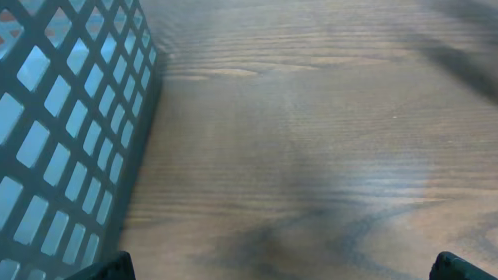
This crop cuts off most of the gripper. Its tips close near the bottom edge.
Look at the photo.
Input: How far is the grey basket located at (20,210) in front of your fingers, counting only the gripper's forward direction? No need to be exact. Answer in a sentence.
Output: The axial distance from the jaws to the grey basket located at (20,210) is 3 in.
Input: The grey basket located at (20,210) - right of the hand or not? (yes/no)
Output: No.
